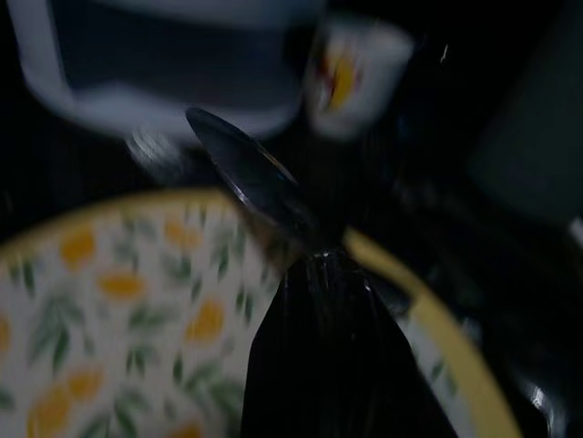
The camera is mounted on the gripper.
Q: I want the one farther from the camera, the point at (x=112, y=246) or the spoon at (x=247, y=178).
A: point at (x=112, y=246)
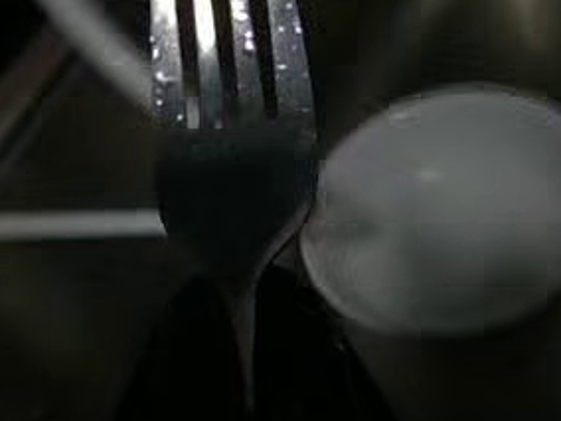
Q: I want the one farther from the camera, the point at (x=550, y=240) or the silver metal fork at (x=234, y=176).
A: point at (x=550, y=240)
